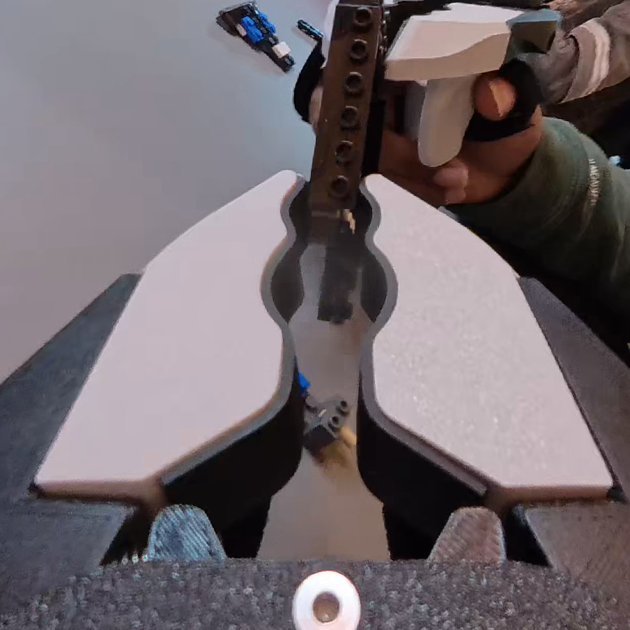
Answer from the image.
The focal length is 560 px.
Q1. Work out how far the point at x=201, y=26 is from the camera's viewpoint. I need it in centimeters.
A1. 30.6

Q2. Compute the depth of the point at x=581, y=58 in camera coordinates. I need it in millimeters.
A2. 914

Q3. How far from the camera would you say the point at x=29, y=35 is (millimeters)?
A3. 216

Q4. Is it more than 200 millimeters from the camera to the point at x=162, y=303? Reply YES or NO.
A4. NO

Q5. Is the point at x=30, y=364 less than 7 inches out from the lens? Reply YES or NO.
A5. YES

